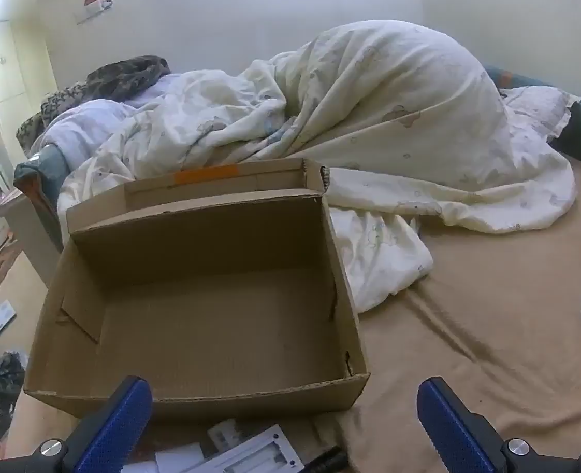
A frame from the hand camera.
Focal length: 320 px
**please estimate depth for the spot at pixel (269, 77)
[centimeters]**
61.3 cm, roughly.

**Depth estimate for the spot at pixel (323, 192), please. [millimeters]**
That's 312 mm.

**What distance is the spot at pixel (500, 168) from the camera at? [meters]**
Maybe 0.479 m.

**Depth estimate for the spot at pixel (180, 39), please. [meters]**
Close to 1.380 m.

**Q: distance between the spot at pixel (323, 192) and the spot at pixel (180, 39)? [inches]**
That's roughly 62.6 in.

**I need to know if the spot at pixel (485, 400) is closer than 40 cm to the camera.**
yes

